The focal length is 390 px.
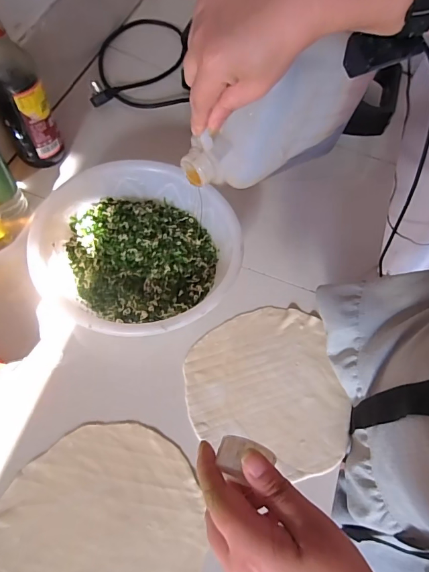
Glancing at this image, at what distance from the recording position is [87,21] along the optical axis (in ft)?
2.451

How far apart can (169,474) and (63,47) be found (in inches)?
27.23

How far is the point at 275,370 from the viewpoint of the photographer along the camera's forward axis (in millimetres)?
504

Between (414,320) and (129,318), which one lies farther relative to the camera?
(129,318)

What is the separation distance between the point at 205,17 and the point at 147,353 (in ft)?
1.221

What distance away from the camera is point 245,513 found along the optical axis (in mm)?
214

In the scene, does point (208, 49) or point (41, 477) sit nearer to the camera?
point (208, 49)

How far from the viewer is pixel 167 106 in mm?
683

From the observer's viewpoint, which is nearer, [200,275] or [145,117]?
[200,275]

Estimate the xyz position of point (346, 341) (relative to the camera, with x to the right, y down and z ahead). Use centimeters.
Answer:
(16.4, 7.0, 45.9)

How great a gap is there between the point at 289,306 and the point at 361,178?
12.18 inches

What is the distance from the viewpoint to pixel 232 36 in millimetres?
283

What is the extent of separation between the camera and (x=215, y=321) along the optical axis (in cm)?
53.3

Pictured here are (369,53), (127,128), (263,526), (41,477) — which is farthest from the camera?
(127,128)

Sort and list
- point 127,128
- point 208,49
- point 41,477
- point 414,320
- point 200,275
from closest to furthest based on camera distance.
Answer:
point 208,49 → point 414,320 → point 41,477 → point 200,275 → point 127,128

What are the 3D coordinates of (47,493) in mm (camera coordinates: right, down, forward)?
(-176, 223, 428)

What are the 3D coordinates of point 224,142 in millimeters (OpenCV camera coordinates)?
(12, -140, 387)

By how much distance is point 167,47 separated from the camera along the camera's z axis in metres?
0.773

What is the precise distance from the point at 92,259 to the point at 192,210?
0.500 ft

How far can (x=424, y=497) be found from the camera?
31.6 centimetres

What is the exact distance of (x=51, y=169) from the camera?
619mm

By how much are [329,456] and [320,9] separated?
0.454 meters

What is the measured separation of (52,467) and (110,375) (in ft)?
0.377
